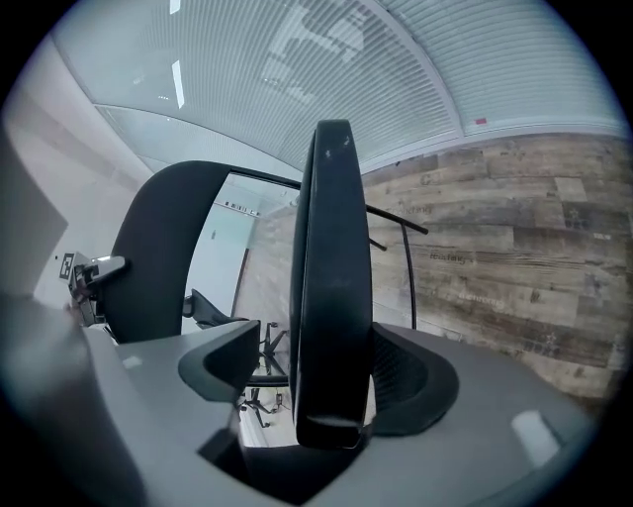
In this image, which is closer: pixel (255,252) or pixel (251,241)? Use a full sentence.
The nearer to the camera, of pixel (255,252) and pixel (251,241), is pixel (255,252).

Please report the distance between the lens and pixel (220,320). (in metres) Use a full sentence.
The distance between the lens and pixel (220,320) is 1.11 m.

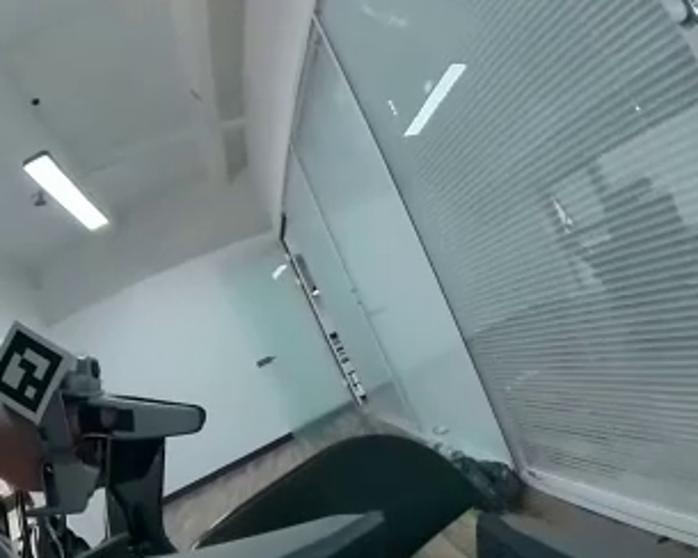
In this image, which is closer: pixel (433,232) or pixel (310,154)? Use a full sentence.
The nearer to the camera, of pixel (433,232) and pixel (310,154), is pixel (433,232).

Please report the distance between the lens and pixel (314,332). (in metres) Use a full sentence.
The distance between the lens and pixel (314,332) is 4.38 m.

